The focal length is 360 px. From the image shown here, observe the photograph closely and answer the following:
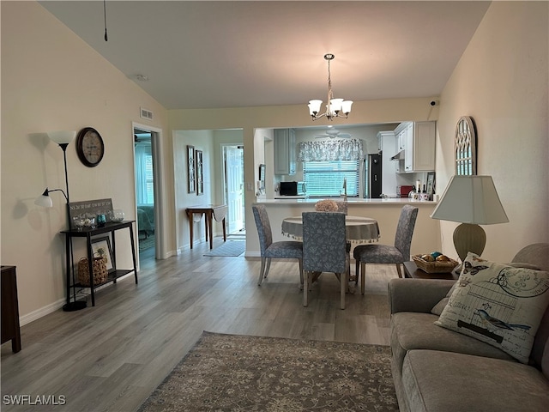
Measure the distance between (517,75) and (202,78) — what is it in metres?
3.49

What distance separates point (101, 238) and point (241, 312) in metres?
2.03

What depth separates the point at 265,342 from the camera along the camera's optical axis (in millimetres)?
2701

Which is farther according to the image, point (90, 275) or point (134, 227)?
point (134, 227)

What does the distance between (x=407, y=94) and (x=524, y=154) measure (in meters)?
2.84

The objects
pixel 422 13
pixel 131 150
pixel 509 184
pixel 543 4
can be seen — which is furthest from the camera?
pixel 131 150

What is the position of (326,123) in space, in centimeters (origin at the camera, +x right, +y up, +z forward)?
(77, 123, 537)

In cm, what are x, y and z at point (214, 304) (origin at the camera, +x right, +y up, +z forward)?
(-60, -97, 357)

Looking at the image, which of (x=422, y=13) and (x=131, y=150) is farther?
(x=131, y=150)

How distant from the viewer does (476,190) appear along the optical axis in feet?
7.10

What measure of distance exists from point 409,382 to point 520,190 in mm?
1761

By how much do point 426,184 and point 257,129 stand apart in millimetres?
2866

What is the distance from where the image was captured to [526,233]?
2.41 metres

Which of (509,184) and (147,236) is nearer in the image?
(509,184)

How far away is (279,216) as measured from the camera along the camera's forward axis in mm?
5648

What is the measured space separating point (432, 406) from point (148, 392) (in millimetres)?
1585

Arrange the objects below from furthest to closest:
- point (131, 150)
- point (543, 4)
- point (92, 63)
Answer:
point (131, 150) > point (92, 63) > point (543, 4)

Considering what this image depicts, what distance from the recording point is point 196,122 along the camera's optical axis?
18.7 ft

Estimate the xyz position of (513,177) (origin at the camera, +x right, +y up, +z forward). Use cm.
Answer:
(173, 21, 261)

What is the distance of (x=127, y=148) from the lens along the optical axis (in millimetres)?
4785

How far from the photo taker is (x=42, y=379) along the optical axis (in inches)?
88.2

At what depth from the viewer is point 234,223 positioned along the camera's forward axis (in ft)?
27.3

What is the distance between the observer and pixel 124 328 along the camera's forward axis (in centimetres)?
304
